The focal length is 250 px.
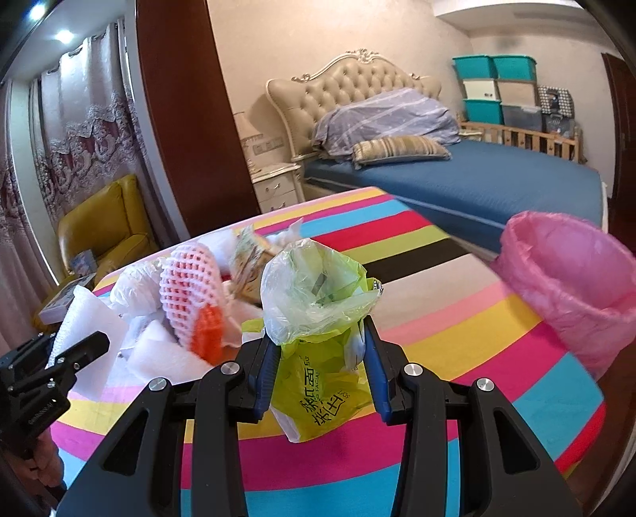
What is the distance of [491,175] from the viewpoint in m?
0.86

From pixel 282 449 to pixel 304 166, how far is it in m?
2.01

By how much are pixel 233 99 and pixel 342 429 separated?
2.13m

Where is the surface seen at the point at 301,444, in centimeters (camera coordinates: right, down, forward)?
(-1.2, 12.0, 13.1)

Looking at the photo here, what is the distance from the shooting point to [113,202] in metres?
1.16

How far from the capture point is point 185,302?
0.18 m

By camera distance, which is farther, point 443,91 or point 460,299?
point 443,91

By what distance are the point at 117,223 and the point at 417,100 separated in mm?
2441

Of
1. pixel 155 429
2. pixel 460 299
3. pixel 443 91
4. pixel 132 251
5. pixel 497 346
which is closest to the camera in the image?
pixel 155 429

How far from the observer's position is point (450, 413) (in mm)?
63

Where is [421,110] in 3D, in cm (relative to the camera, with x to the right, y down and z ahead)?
(80.6, -120.9, 155.4)

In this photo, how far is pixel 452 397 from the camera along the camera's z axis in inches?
2.57

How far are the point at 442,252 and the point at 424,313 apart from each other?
0.11m

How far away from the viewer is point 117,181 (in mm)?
1217

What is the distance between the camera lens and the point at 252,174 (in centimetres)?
169.9

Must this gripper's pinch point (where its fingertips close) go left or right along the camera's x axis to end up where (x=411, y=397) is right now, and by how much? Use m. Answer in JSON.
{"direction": "right", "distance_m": 0.028}

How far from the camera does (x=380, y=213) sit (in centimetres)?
41.2

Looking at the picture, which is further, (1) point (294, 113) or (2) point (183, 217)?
(1) point (294, 113)

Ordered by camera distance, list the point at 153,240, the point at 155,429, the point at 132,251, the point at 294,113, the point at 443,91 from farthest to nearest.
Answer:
the point at 443,91
the point at 294,113
the point at 153,240
the point at 132,251
the point at 155,429

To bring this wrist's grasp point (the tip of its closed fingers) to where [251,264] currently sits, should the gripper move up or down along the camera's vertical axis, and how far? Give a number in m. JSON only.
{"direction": "up", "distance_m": 0.036}

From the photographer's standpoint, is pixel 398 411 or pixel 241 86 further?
pixel 241 86

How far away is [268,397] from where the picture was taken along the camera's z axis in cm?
7.6

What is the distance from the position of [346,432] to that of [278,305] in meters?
0.11

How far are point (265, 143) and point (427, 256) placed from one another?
6.282ft

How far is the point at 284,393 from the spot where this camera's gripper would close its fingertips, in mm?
41

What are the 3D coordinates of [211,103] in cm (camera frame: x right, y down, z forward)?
(-35.0, -51.7, 61.3)

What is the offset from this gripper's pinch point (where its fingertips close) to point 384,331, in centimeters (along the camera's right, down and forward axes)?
(5.5, 2.3, 7.4)
